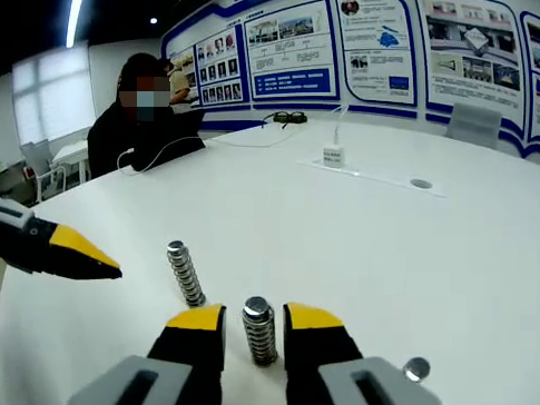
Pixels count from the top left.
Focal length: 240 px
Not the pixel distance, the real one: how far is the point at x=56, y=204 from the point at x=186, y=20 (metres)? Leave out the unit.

4.11

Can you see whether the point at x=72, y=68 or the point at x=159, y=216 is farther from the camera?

point at x=72, y=68

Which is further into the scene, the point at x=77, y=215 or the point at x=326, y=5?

point at x=326, y=5

